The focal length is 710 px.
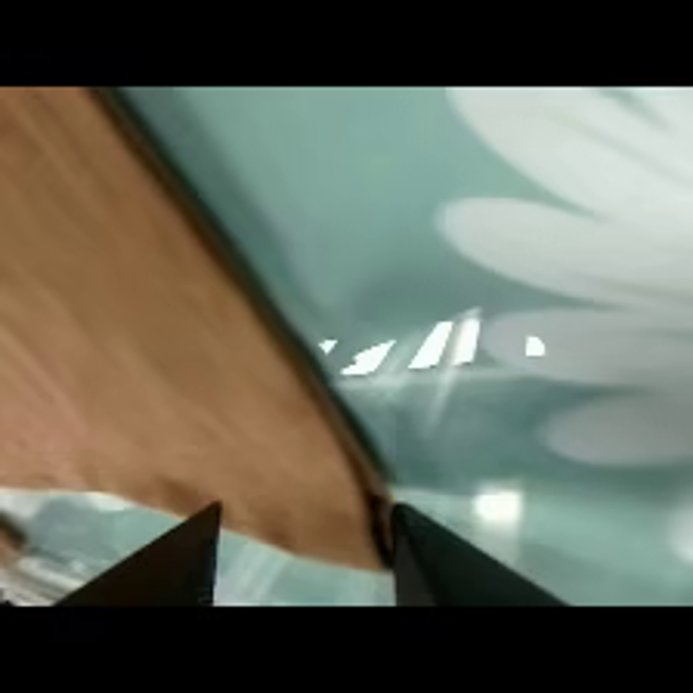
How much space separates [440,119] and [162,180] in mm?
64

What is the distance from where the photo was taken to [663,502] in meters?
0.14

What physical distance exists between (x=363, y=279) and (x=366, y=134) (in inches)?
1.27

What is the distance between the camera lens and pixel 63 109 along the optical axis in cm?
14.2

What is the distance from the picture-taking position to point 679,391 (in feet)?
0.40

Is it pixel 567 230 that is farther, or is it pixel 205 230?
pixel 205 230

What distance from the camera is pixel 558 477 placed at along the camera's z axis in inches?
6.12

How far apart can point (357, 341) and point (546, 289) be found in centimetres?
4.7

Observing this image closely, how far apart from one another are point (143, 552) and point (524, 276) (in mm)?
98

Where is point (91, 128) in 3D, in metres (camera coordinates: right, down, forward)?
(-0.042, -0.052, 0.143)

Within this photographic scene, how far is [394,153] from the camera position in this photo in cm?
11.7

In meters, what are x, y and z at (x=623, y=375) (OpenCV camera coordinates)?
(0.057, -0.002, 0.126)

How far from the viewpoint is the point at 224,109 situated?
0.13 metres

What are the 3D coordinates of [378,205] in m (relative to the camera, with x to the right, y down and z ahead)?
(0.014, -0.032, 0.126)

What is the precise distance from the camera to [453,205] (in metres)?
0.12

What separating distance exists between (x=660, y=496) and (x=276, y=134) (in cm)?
10.4

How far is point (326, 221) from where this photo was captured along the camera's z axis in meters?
0.14

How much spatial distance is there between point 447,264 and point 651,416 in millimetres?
47

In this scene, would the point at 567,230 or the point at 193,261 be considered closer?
the point at 567,230

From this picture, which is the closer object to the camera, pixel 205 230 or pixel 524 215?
pixel 524 215

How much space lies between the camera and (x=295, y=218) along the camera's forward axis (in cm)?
13.9
